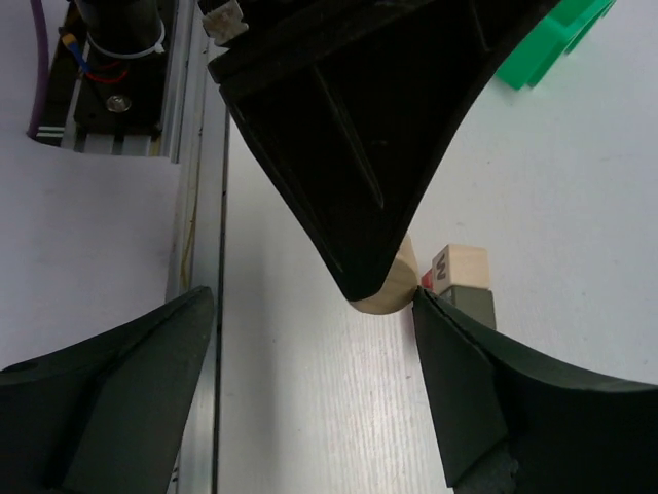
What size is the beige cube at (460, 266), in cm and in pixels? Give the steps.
Real size: about 3.9 cm
Opposite edges: (431, 270), (488, 264)
Apparent size = sqrt((488 - 431)^2 + (270 - 264)^2) = 57 px
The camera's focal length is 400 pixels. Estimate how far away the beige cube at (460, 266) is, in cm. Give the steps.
Depth = focal length * real size / apparent size = 400 * 3.9 / 57 = 27.4 cm
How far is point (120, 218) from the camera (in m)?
0.311
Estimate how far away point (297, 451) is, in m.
0.265
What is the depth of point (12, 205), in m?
0.302
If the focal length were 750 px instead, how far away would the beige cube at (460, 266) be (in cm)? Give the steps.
Depth = focal length * real size / apparent size = 750 * 3.9 / 57 = 51.3 cm
